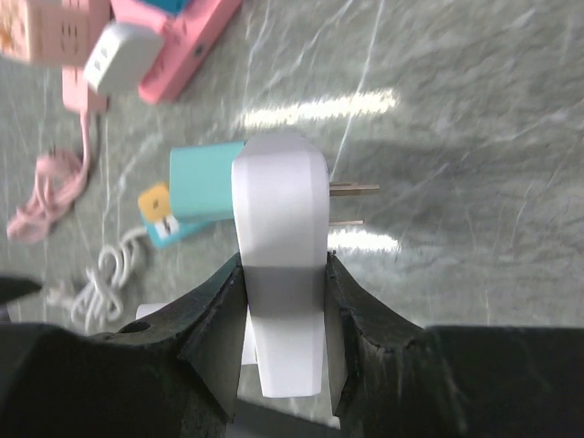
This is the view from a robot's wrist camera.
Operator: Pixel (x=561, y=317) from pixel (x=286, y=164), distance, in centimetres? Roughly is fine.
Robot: around 25 centimetres
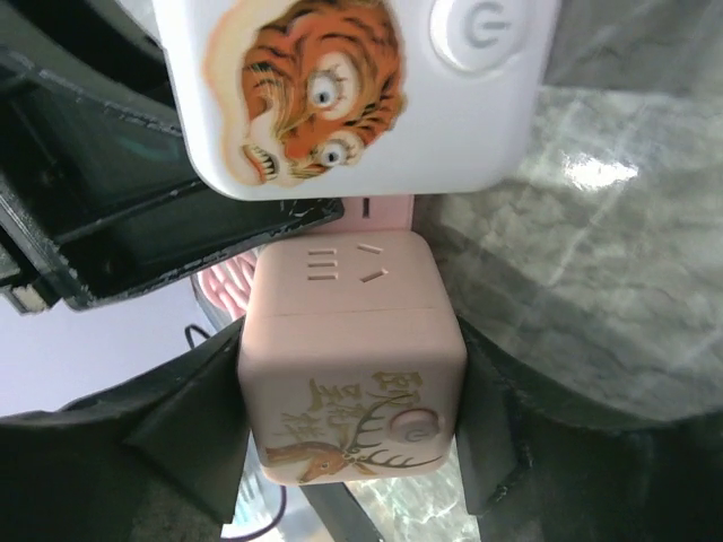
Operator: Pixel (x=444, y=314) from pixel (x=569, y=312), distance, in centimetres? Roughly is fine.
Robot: around 4 centimetres
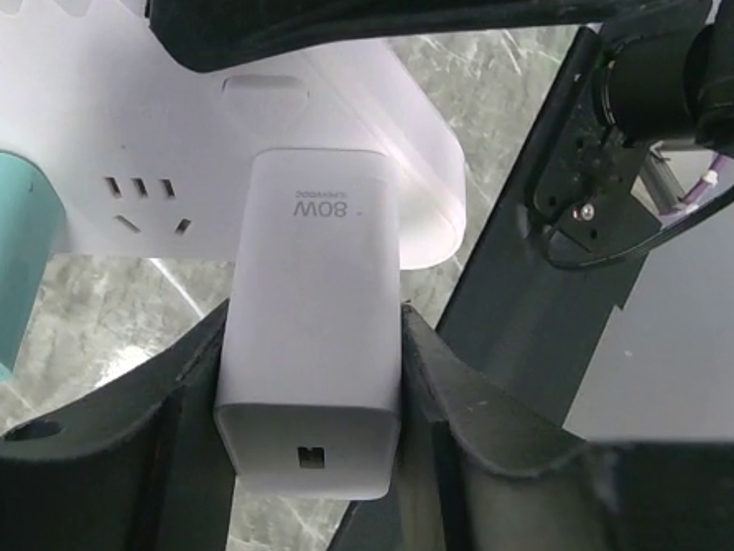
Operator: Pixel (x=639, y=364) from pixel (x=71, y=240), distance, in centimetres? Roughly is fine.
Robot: around 40 centimetres
